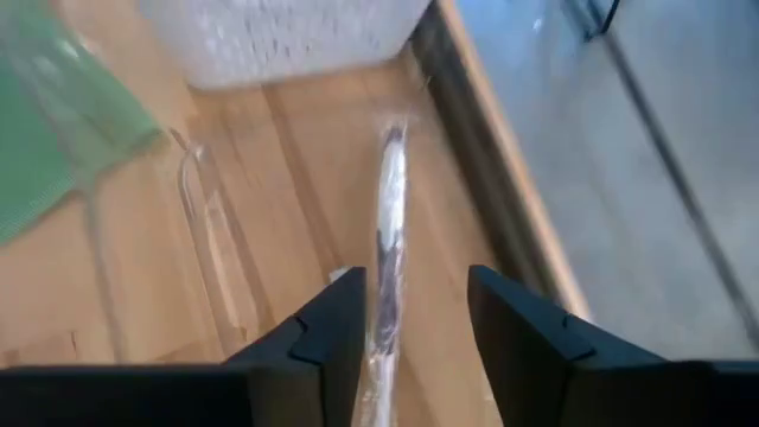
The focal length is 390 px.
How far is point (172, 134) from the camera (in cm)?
19.2
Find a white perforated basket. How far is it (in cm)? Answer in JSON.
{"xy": [241, 42], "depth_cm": 16.3}
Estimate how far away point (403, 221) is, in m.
0.204
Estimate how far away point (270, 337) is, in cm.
6.5
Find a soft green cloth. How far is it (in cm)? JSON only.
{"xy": [77, 125], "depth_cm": 17.6}
